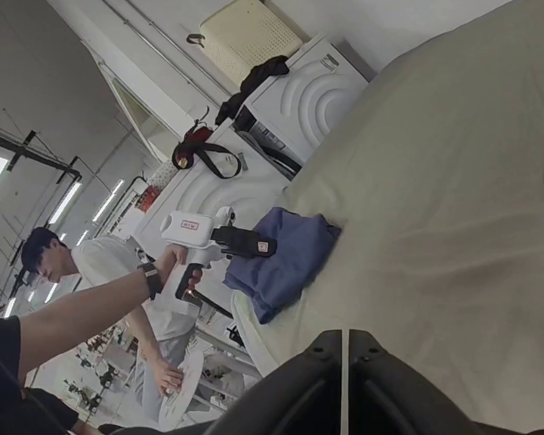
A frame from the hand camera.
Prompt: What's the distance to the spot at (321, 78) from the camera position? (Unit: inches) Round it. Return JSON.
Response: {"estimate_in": 48}

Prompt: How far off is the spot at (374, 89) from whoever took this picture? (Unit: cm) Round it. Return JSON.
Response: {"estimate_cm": 97}

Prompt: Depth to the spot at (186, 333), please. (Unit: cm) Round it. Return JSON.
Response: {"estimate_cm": 112}

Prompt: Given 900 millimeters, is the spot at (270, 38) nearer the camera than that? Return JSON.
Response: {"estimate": false}

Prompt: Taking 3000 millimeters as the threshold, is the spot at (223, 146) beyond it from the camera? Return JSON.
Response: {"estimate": false}

